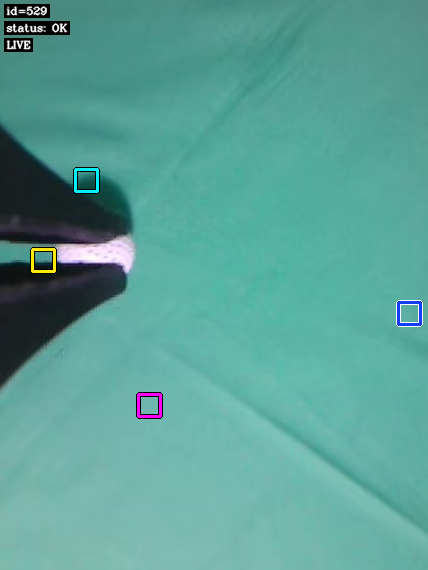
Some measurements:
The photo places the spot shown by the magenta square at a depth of 35.6 cm.
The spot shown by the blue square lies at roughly 37.6 cm from the camera.
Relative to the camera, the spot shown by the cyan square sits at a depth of 34.6 cm.
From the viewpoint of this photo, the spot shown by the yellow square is 34.7 cm away.
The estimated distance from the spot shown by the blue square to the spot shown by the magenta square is 17.9 cm.
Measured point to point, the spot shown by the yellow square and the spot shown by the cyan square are 5.4 cm apart.
